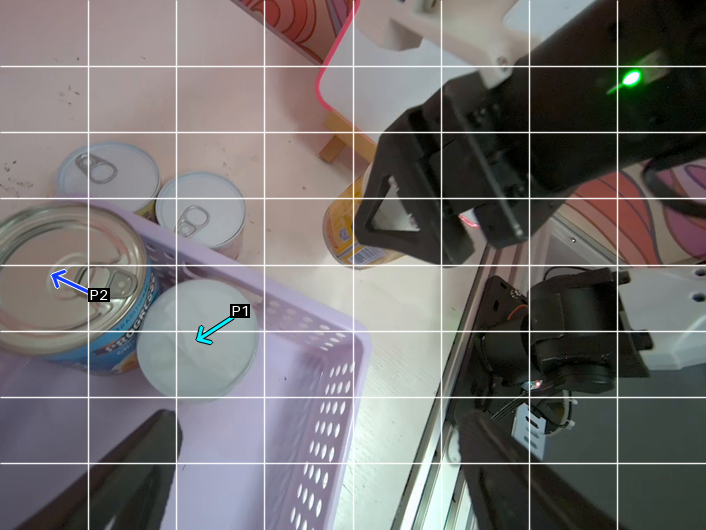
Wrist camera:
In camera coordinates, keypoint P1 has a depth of 19.4 centimeters.
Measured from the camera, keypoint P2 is 16.6 centimeters away.
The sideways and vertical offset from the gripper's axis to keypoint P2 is 14.9 centimeters left and 0.6 centimeters up.
